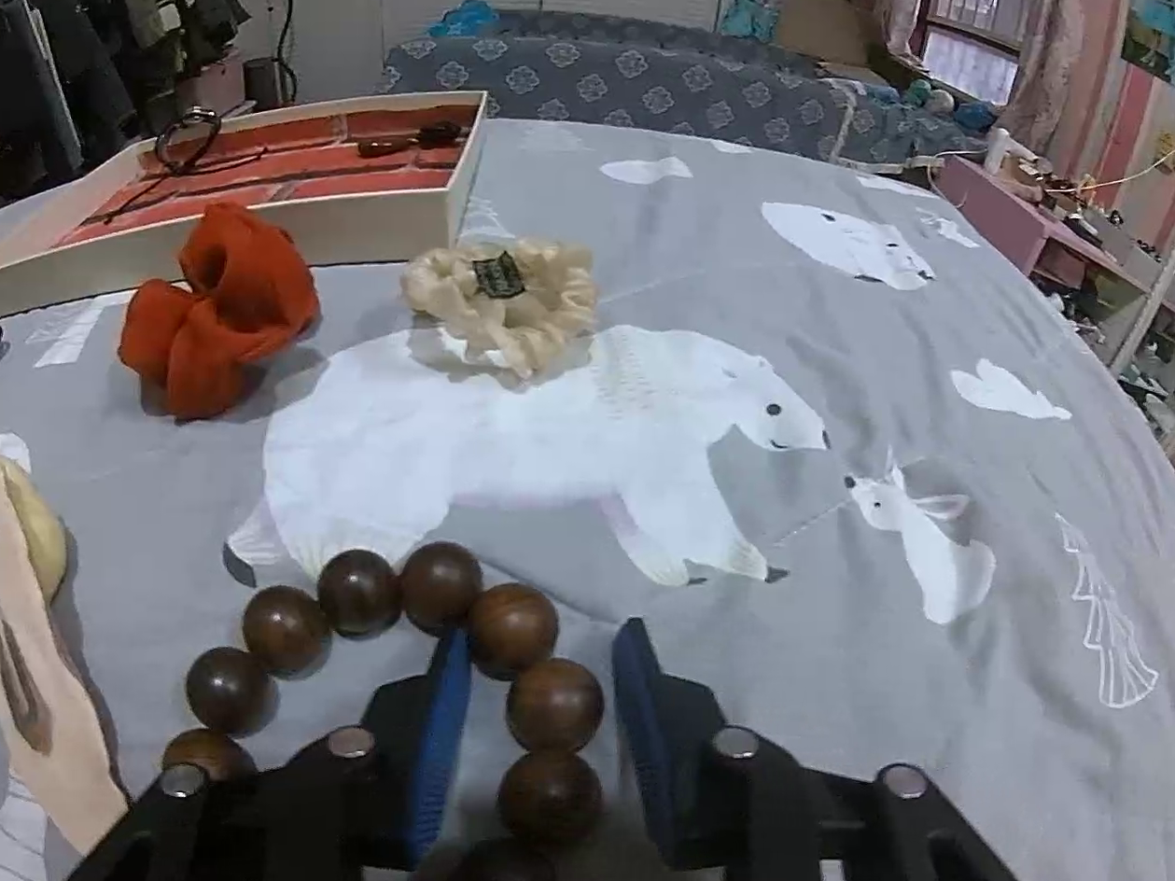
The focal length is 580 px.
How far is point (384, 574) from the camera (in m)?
0.125
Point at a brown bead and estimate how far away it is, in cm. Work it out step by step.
Location: (442, 573)
Endpoints: (414, 624), (461, 547)
Span in pixels = sqrt((461 - 414)**2 + (624 - 547)**2) = 90 px
Real span ~ 2.0 cm
Depth = focal length * real span / span in pixels = 580 * 2.0 / 90 = 12.9 cm
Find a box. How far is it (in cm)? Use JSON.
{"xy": [400, 219], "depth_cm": 22.6}
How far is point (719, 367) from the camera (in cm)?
19.3
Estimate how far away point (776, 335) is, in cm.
20.8
